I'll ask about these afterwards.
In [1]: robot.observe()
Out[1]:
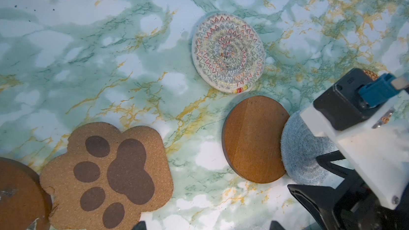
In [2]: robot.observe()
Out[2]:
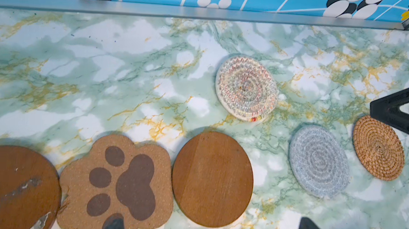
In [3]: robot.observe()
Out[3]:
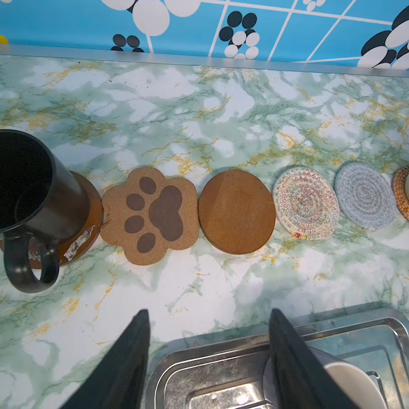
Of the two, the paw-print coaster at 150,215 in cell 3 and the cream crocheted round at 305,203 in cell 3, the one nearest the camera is the paw-print coaster.
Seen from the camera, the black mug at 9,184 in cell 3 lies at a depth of 9.2 inches.
